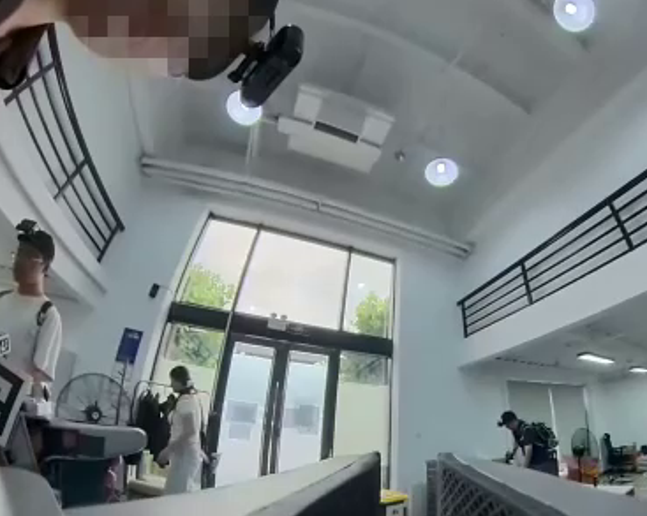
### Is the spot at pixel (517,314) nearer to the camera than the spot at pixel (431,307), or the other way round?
The spot at pixel (517,314).

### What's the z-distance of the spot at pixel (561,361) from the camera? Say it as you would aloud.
Three hundred fifty-seven centimetres.

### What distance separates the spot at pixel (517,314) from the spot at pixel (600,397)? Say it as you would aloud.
Four hundred seventy-four centimetres.

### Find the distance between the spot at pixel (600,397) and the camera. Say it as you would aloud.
Three hundred fifty-two centimetres.

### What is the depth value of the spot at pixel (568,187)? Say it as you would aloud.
Two hundred sixty-seven centimetres.

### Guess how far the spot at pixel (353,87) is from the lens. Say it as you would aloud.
Four hundred ten centimetres.

